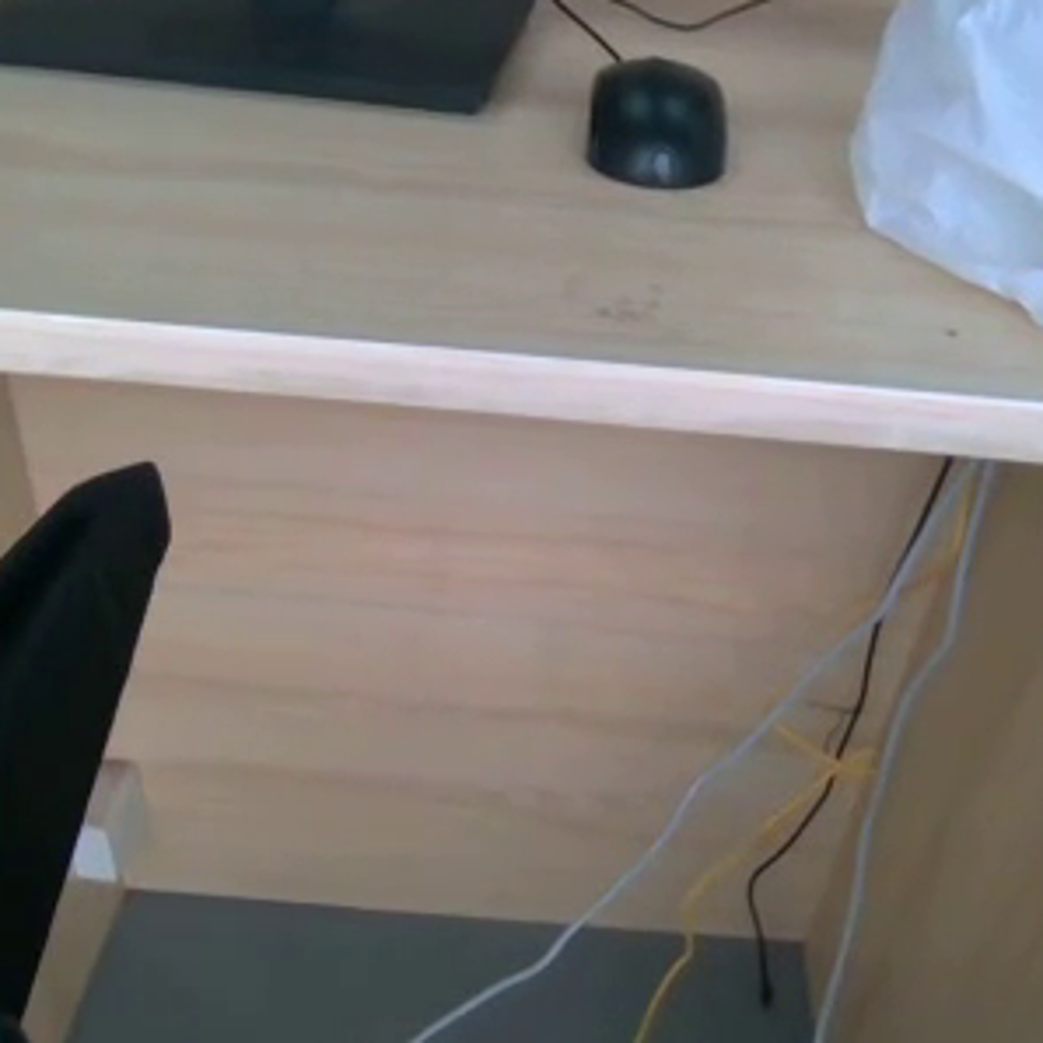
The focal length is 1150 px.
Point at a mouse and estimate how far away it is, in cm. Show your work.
Pixel: (656, 99)
Edges: (589, 124), (726, 124)
Apparent size = 726 - 589 = 137 px
True size ≈ 4.8 cm
Depth = focal length · true size / apparent size = 1150 · 4.8 / 137 = 40.3 cm
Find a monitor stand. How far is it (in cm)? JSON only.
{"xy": [267, 19], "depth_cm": 48.7}
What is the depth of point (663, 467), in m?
0.824
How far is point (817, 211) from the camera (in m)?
0.387
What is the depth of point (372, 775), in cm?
103.6
